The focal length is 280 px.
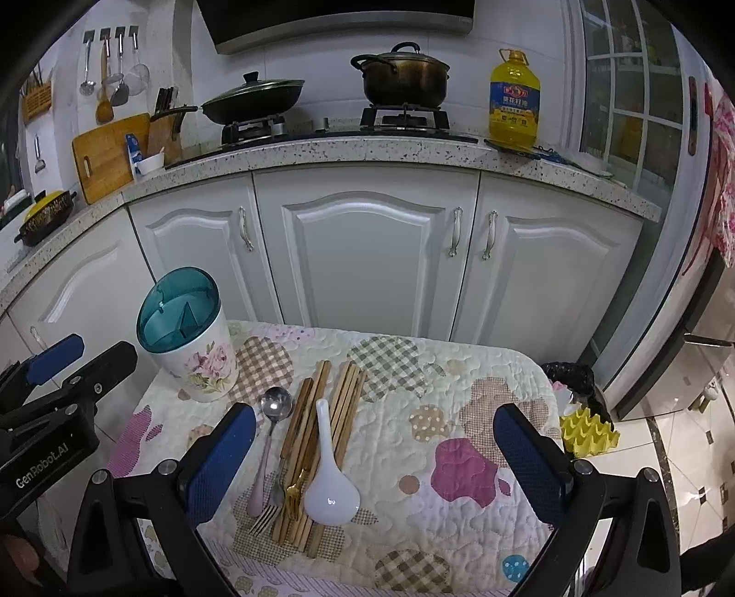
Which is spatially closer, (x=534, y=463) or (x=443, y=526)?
(x=534, y=463)

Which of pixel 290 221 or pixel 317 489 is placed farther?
pixel 290 221

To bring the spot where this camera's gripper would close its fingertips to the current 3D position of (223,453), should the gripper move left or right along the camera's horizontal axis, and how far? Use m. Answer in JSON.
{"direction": "left", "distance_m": 0.052}

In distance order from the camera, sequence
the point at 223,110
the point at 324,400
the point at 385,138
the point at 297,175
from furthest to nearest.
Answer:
the point at 223,110, the point at 297,175, the point at 385,138, the point at 324,400

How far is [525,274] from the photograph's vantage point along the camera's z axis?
564mm

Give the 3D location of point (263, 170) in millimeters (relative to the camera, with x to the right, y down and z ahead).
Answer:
(-213, -311, 477)

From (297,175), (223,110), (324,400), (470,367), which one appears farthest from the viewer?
(223,110)

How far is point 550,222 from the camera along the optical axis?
46.9 cm

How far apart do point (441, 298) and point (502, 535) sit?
0.520m

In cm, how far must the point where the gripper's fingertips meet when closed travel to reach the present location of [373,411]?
20.9

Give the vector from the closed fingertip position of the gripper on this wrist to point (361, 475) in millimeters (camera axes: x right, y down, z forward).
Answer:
(-10, 119, 138)

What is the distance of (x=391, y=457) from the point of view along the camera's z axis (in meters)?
0.282

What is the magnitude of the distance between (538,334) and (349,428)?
0.617 m

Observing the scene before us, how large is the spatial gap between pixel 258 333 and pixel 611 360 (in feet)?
2.891

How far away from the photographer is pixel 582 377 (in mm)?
634

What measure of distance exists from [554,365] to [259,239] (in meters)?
0.849

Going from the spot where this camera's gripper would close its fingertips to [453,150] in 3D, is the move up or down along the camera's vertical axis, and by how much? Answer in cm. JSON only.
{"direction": "up", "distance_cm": 33.2}

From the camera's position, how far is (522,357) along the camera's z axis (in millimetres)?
385

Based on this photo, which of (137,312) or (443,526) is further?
(137,312)

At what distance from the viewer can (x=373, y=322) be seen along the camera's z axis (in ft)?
2.357

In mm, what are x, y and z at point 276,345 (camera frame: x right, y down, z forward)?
(-141, 29, 407)

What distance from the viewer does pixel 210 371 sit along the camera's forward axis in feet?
0.994

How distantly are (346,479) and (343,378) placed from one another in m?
0.135

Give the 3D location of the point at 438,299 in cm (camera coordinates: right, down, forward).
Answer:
(15.8, -6.3, 64.6)

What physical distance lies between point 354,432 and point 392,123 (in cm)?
73.6

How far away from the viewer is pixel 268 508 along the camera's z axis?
0.233 m

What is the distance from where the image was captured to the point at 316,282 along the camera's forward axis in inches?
25.88
